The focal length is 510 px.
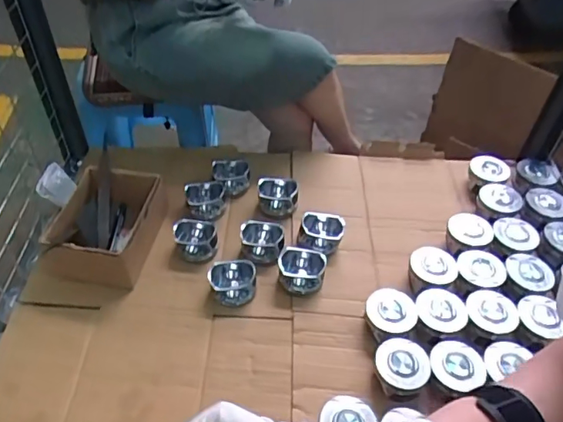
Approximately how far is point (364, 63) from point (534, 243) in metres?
1.219

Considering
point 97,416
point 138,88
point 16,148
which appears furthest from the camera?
point 16,148

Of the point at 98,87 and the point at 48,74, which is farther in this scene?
the point at 98,87

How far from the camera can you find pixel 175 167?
102.5cm

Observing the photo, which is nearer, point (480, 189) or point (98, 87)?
point (480, 189)

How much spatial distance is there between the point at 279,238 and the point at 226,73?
338mm

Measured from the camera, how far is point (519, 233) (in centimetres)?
89.2

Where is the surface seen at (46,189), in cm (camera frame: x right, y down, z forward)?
(-37.4, -3.5, 78.5)

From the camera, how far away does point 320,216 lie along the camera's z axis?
2.960ft

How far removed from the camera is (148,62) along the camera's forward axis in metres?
0.940

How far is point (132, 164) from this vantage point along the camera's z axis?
99.4cm

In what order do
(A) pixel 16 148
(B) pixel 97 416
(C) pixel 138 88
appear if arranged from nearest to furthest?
(B) pixel 97 416 → (C) pixel 138 88 → (A) pixel 16 148

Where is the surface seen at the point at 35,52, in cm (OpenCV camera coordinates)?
(-42.8, -27.6, 85.7)

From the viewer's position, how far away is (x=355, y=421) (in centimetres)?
66.0

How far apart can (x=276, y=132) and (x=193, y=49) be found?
29.5 centimetres

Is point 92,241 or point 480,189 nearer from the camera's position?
point 92,241

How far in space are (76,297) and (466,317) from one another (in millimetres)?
616

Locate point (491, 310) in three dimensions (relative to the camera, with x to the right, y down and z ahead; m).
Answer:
(0.315, 0.150, 0.791)

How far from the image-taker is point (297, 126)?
41.44 inches

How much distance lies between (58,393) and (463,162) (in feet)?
2.813

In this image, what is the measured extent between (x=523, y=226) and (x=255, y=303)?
1.572 feet

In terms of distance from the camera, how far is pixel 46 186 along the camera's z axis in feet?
2.572

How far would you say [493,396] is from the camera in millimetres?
333
